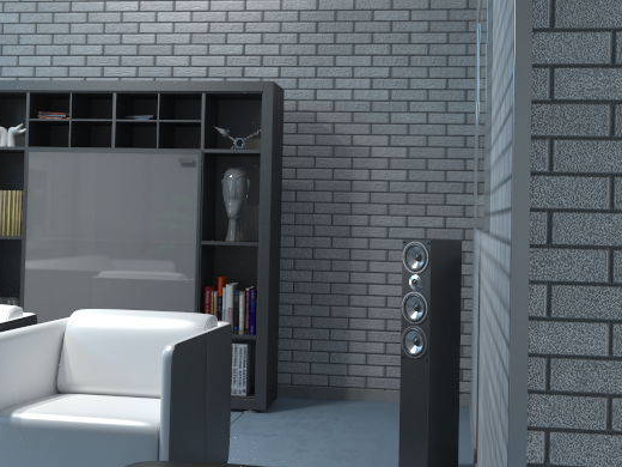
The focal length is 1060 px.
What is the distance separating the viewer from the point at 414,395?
477 centimetres

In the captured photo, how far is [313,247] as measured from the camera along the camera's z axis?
6.72 m

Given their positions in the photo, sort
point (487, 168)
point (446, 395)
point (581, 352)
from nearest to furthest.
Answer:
1. point (581, 352)
2. point (487, 168)
3. point (446, 395)

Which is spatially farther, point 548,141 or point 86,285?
point 86,285

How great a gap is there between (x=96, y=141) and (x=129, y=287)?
1.03 metres

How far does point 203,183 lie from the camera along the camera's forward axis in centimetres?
624

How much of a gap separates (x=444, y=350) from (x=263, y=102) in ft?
6.73

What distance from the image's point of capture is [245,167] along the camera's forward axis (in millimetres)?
6549

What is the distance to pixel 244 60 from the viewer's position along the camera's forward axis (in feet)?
22.2

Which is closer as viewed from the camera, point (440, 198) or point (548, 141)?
point (548, 141)

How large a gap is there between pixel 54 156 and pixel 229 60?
1286 millimetres

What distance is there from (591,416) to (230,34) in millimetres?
5060

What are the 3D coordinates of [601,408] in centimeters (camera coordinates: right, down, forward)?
(57, 34, 211)

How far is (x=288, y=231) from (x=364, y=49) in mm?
1246

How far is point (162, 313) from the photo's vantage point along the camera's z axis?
4.61 meters

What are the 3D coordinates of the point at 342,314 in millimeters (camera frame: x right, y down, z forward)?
(198, 503, 6701)

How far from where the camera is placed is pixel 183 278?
6231 mm

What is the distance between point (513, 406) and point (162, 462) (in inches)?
63.4

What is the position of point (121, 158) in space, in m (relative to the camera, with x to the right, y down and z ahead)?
(-1.13, -0.45, 6.27)

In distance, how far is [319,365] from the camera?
6.72 metres

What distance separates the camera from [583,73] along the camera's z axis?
211 centimetres

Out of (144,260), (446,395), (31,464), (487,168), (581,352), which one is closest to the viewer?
(581,352)

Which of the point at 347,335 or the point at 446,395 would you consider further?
the point at 347,335
